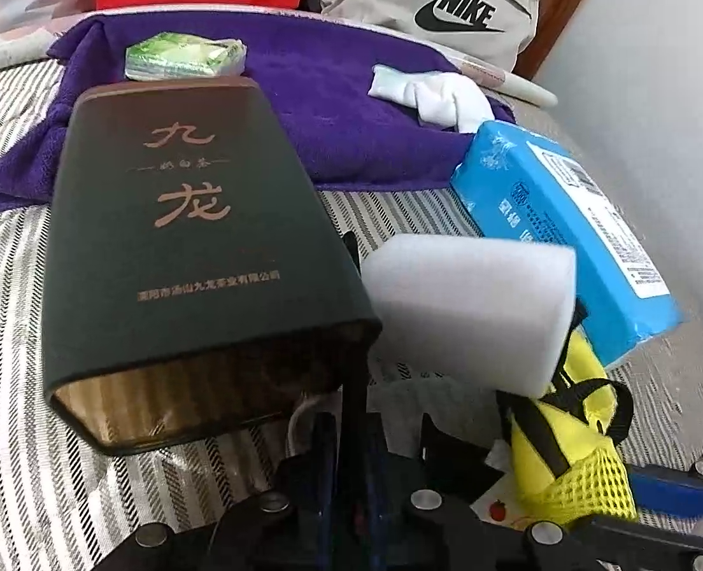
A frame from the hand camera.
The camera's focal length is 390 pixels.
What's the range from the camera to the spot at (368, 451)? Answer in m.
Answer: 0.094 m.
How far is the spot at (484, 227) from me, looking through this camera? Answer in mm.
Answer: 230 mm.
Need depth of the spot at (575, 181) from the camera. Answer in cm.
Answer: 20.5 cm.
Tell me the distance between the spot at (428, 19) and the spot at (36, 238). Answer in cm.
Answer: 45.9 cm.
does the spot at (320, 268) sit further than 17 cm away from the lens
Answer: No.
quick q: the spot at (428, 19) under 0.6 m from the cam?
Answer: Yes.
